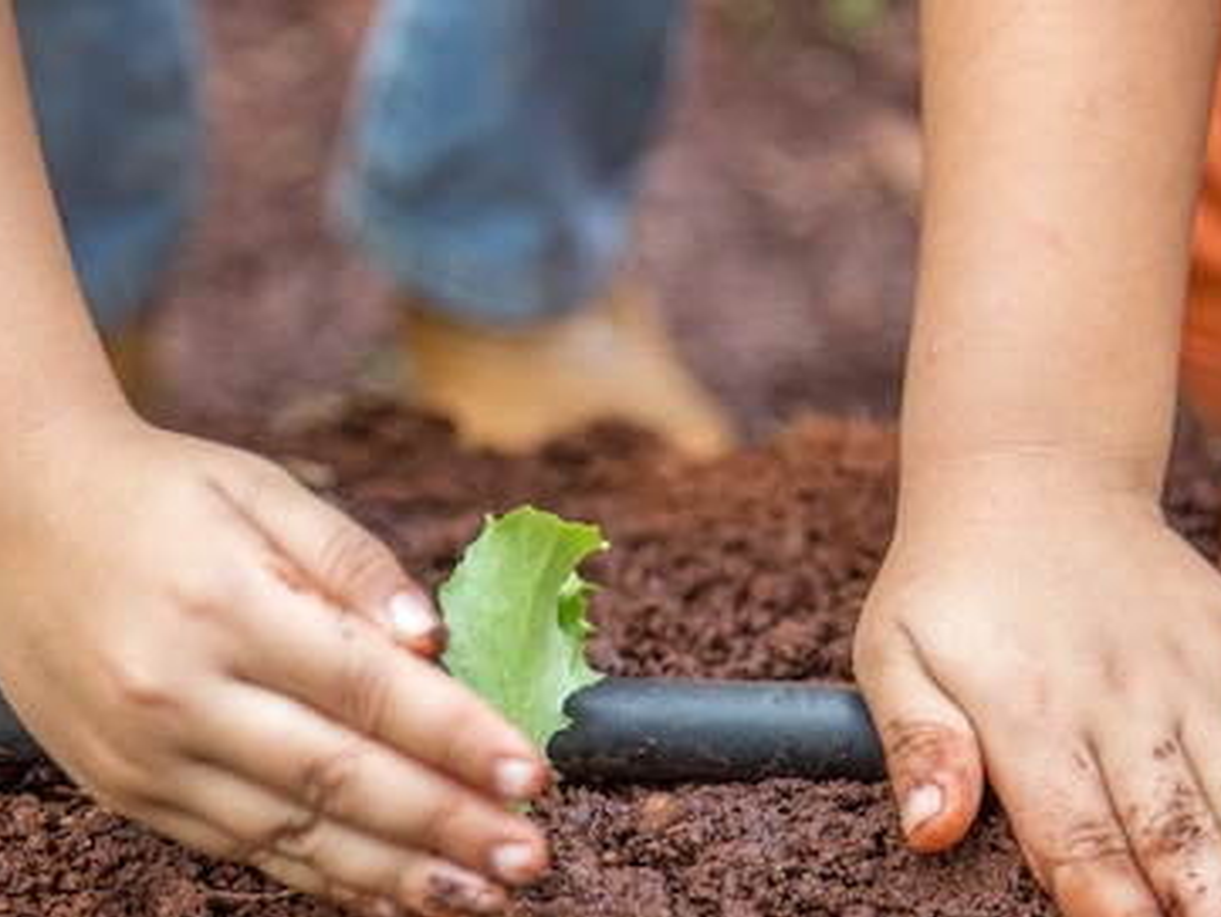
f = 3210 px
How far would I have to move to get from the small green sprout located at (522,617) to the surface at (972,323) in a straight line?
About 5.9 inches.

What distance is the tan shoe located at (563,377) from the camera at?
About 48.5 inches.

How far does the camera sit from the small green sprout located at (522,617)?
About 29.8 inches.

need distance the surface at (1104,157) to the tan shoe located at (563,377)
About 17.2 inches.

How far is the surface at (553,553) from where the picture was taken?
About 29.6 inches.

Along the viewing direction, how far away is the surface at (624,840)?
About 30.9 inches.

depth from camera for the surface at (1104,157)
About 32.2 inches.

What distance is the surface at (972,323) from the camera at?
About 32.2 inches.

